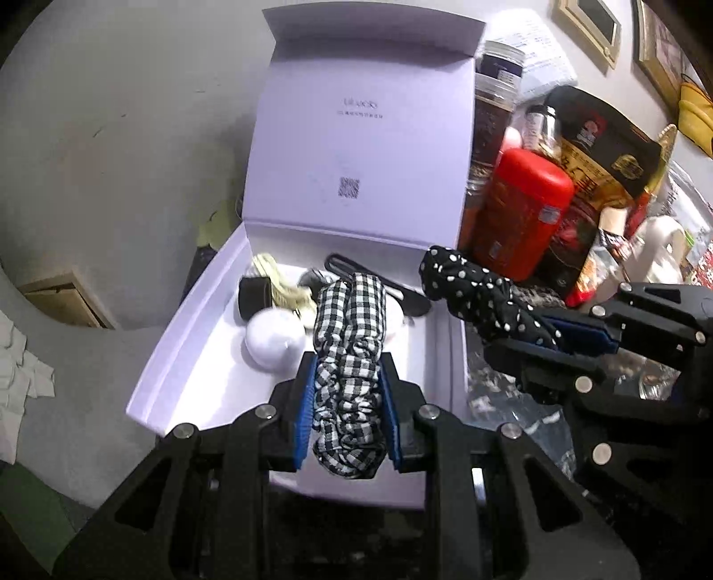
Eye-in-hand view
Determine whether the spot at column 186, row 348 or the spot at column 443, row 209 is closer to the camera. The spot at column 186, row 348
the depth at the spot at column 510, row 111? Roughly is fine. 22 cm
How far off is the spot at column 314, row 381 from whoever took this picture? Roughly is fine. 10 cm
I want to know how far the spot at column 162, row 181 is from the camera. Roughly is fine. 37 cm
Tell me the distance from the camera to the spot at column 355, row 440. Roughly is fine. 9 cm
